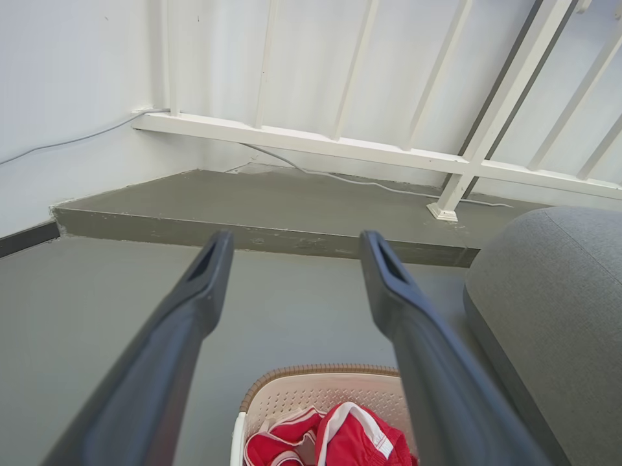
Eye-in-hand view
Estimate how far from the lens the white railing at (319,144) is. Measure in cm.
Approximately 76.9 centimetres.
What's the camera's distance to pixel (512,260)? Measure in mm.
Somewhere near 588 millimetres.
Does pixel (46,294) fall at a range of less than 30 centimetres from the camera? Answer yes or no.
No.
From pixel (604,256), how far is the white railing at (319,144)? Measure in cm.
About 56.0 centimetres.
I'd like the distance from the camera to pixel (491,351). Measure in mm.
Around 629 millimetres.
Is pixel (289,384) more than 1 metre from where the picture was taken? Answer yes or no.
No.
